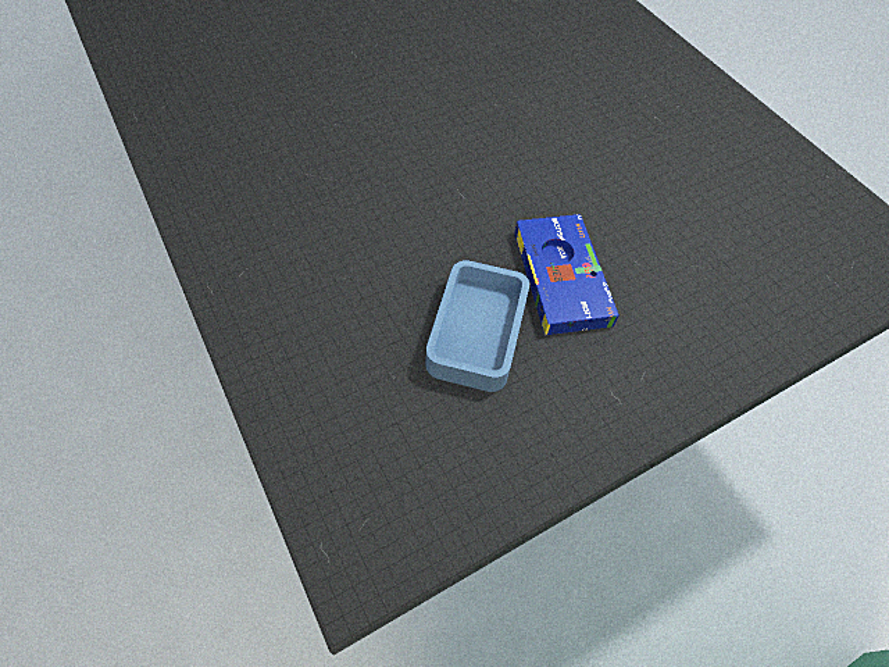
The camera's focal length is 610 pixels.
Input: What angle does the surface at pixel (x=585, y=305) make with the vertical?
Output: 90°
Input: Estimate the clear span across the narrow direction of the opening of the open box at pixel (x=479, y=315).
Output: 6 centimetres
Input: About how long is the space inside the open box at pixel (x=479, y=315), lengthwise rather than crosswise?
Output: 10 centimetres
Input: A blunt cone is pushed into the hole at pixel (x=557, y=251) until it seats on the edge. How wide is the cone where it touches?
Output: 3 centimetres
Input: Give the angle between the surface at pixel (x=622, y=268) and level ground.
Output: 0°
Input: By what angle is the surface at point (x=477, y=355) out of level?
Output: 0°
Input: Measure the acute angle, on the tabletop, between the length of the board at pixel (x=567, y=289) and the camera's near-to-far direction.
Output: 13°
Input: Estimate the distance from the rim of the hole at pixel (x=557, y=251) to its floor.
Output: 1 centimetre
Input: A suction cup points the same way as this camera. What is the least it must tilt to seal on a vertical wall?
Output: 58°
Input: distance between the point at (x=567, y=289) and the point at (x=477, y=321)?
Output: 9 centimetres
